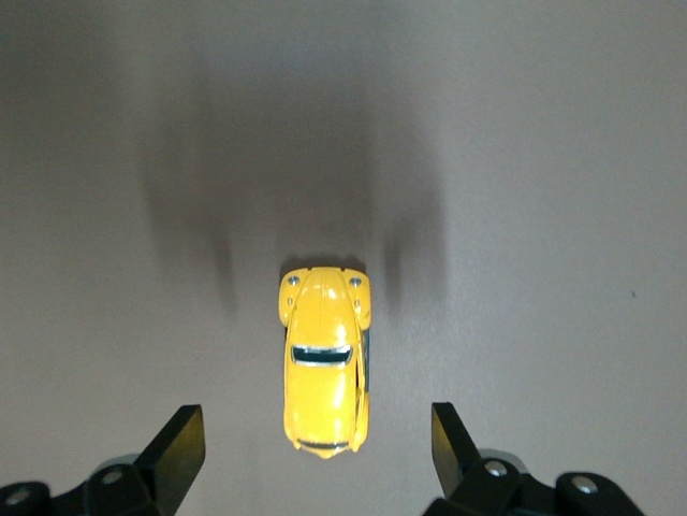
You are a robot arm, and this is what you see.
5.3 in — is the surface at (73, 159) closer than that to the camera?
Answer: no
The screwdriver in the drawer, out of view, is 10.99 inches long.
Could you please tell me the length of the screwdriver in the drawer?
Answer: The screwdriver in the drawer is 10.99 inches long.
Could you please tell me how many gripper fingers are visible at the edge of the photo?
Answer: There are two gripper fingers visible.
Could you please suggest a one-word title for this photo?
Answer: Car
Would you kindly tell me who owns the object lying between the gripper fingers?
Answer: I can't tell who owns it from the photo.
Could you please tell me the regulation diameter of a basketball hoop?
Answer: 18 inches (about 46 cm)
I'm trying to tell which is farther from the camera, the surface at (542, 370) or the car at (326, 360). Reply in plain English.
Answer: Of the two, the surface at (542, 370) and the car at (326, 360), the farther is the surface at (542, 370).
